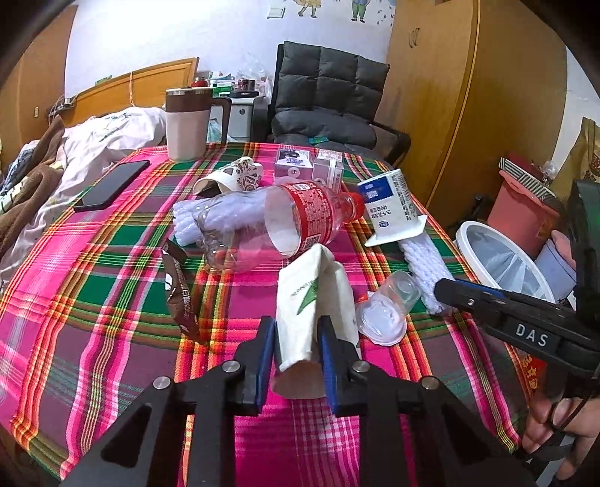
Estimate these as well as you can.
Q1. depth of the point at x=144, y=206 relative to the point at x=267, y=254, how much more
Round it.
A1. by 6 centimetres

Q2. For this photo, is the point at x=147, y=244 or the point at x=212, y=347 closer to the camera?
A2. The point at x=212, y=347.

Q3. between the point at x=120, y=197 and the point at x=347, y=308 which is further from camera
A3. The point at x=120, y=197, by depth.

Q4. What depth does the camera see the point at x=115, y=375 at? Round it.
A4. 10 centimetres or so.

